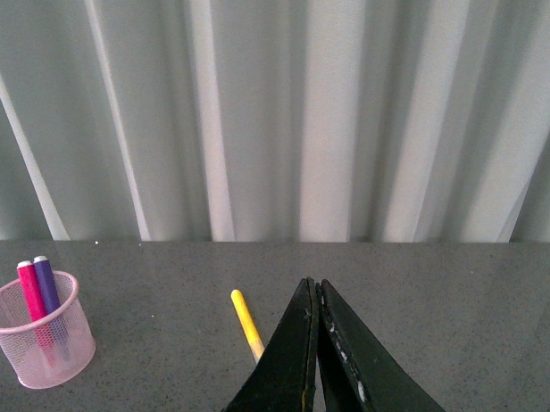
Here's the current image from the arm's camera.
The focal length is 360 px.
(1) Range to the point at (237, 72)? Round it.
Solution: 51cm
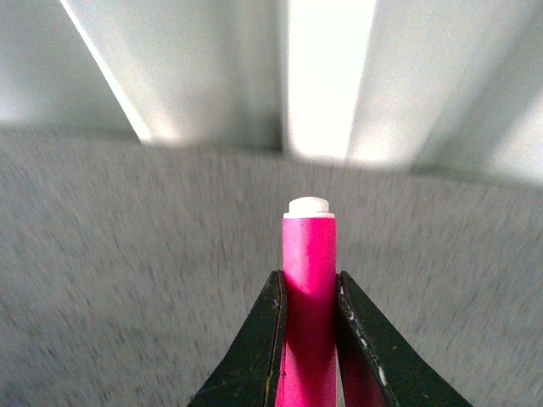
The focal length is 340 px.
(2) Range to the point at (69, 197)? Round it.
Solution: 25cm
